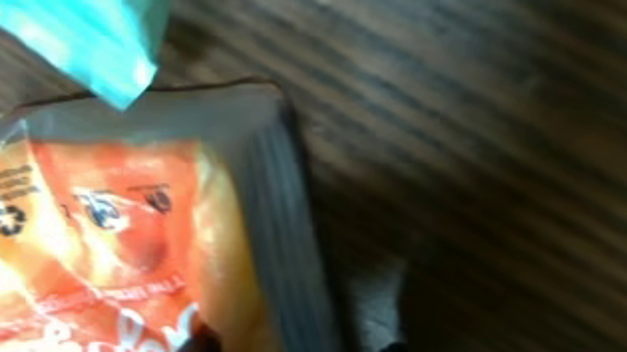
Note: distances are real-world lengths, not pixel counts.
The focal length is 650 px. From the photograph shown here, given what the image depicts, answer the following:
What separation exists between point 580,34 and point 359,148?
0.03 metres

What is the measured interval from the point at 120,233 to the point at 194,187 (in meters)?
0.01

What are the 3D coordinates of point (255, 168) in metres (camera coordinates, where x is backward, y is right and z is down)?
(-0.084, -0.008, -0.001)

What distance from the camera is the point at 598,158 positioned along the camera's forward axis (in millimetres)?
80

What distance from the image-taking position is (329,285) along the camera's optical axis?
0.10 meters

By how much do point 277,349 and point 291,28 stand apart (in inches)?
1.69

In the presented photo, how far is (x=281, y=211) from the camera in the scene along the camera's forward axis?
3.53 inches

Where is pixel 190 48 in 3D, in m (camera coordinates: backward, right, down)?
(-0.093, -0.018, -0.019)

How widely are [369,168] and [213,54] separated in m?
0.03

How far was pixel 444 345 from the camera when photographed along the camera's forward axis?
0.325 ft

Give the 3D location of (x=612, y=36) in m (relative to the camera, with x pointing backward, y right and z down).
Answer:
(-0.074, 0.035, -0.016)

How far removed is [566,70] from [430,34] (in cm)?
1.7

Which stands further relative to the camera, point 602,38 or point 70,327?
point 70,327

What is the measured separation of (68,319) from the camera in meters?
0.10

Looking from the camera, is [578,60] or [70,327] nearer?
[578,60]

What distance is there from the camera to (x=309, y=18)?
85 millimetres

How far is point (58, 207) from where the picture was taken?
0.09m

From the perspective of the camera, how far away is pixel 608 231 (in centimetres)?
8.4

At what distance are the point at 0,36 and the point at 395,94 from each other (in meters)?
0.07

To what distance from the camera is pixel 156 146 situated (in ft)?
0.26
